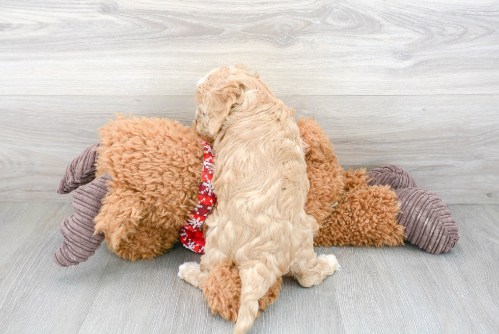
the red bandana distance to camera - 59.9 cm.
the plush toy longest dimension - 50.5 cm.
the plush toy breadth - 22.9 cm.
